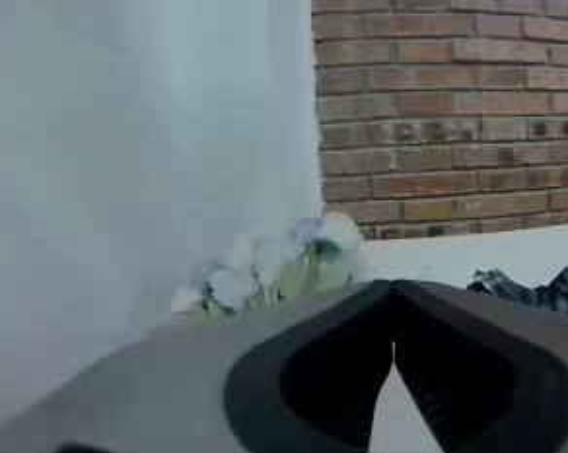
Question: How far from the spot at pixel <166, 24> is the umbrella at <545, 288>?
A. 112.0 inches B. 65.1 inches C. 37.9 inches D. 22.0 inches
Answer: D

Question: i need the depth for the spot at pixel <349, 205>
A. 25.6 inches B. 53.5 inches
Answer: A

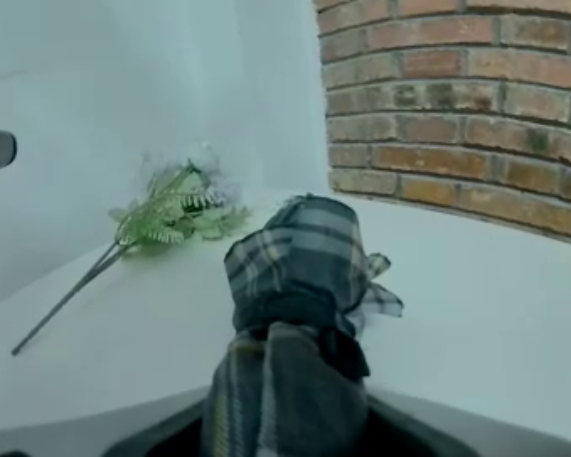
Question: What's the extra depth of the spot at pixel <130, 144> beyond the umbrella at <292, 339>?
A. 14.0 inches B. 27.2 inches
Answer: A

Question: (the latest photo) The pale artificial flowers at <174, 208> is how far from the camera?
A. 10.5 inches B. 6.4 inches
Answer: A

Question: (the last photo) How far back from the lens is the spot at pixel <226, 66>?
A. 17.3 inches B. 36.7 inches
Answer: A

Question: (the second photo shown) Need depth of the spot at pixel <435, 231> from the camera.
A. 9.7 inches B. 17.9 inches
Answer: A

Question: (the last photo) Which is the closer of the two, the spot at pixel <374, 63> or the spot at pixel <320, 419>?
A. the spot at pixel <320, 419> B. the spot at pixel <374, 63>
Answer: A

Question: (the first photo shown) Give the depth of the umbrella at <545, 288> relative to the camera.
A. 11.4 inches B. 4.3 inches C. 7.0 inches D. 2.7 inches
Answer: C

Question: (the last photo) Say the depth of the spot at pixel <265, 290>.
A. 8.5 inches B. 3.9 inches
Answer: B

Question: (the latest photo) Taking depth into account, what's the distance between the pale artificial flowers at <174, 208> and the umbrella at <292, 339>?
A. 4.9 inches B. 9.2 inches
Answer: B

